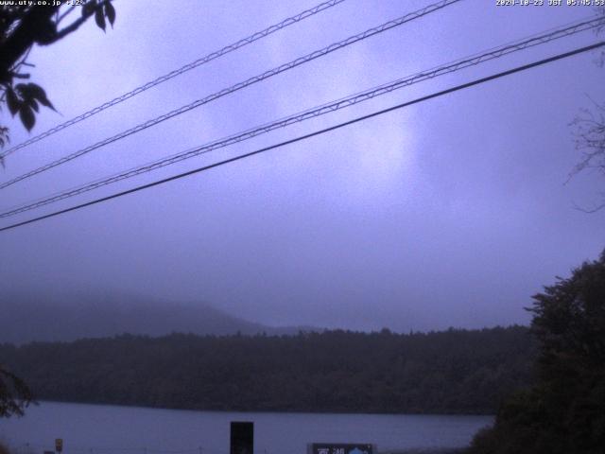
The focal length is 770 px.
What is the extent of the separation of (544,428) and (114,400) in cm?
3493

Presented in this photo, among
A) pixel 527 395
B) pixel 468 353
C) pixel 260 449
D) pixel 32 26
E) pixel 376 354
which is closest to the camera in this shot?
pixel 32 26

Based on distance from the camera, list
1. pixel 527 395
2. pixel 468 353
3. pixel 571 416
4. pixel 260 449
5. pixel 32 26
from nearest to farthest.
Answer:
pixel 32 26, pixel 571 416, pixel 527 395, pixel 260 449, pixel 468 353

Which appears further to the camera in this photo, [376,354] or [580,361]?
[376,354]

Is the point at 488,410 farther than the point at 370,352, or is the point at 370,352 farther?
the point at 370,352

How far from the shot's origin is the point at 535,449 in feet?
74.1

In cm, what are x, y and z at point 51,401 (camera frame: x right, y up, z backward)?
(-1793, -1246, -5512)

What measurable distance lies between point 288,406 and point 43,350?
18.1m

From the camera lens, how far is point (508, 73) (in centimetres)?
1157

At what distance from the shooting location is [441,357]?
39219mm

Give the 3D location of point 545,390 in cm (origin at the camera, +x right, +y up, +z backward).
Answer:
(769, -515, -2436)

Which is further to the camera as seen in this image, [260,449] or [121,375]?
[121,375]

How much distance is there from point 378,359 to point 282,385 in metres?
6.10

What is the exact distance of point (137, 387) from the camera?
51.1 metres

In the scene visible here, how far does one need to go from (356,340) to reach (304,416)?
9.42m

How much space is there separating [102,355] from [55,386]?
380cm

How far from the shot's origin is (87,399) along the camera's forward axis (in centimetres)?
5269

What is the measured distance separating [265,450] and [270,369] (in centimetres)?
1595

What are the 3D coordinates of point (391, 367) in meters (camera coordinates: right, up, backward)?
(4.95, -7.79, -42.78)

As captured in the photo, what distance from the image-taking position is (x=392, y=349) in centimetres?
4509

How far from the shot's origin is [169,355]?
5297 centimetres

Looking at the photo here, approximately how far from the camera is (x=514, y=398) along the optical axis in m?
27.9

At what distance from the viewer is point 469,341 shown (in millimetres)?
40375
